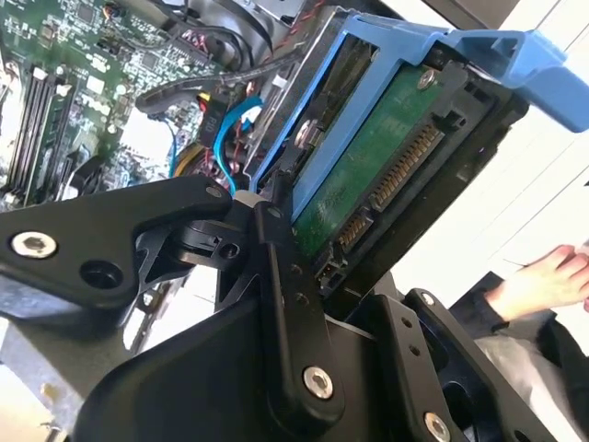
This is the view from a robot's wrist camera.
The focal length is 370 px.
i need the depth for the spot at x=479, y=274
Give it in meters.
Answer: Somewhere near 0.479 m.
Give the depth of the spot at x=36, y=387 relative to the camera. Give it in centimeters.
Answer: About 6.3 cm.
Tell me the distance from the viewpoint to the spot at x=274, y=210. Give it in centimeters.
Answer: That's 11.7 cm.
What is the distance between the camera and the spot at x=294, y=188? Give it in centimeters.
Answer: Roughly 14.5 cm from the viewpoint.
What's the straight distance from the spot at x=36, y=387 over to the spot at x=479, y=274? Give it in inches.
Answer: I'd say 20.1 in.
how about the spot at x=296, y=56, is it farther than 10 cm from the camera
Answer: Yes
